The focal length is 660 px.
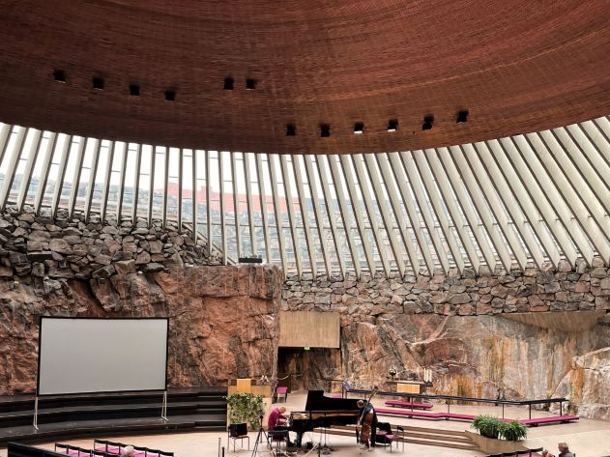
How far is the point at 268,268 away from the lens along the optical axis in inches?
685

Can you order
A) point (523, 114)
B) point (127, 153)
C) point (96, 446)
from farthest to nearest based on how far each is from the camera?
point (127, 153) → point (96, 446) → point (523, 114)

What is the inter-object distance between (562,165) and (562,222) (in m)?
2.22

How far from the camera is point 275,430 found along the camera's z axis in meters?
11.4

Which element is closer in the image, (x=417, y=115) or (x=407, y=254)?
(x=417, y=115)

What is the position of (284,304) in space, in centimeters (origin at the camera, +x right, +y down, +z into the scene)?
(-62, 238, 2050)

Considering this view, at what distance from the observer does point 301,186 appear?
1630cm

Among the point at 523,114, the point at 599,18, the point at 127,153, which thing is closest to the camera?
the point at 599,18

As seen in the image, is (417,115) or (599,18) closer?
(599,18)

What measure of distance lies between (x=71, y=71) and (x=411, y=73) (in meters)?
3.82

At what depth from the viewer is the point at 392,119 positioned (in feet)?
28.5

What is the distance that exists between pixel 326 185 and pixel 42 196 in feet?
22.6

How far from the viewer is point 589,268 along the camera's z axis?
16248mm

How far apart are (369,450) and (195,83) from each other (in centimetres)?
741

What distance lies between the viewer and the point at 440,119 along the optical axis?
8616mm

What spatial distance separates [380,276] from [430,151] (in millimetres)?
6603

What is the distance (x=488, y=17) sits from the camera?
6.10 metres

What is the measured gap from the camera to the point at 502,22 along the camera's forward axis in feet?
20.2

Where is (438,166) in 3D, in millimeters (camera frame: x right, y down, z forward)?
(2954, -1370, 14416)

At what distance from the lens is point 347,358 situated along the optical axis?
65.2 feet

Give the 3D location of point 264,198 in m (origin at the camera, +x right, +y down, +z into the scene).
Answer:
(-1.05, -0.78, 17.28)

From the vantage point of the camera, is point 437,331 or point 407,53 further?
point 437,331

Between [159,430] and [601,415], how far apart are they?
9.75 meters
